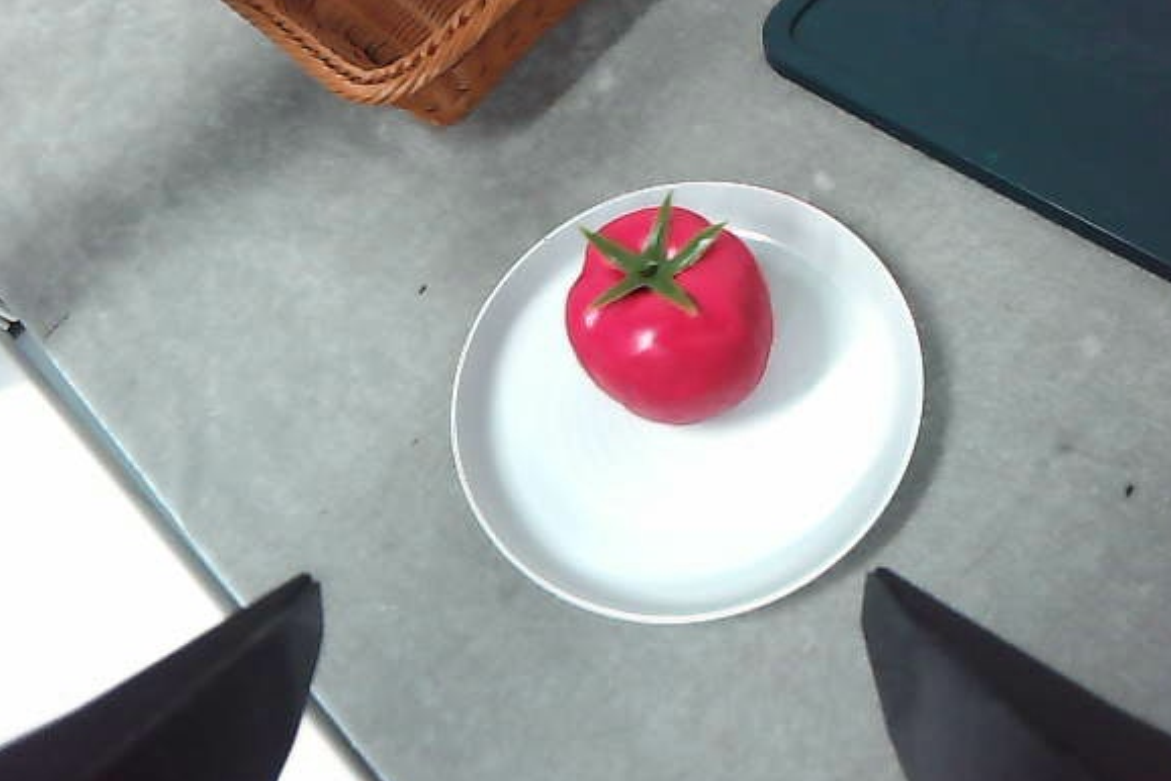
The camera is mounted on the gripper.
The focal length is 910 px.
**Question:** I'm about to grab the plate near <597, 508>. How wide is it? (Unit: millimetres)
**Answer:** around 185 millimetres

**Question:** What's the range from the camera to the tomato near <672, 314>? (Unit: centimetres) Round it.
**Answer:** around 31 centimetres

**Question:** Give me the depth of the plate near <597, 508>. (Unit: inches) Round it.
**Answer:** around 14 inches

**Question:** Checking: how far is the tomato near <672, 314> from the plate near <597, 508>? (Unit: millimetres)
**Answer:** around 91 millimetres

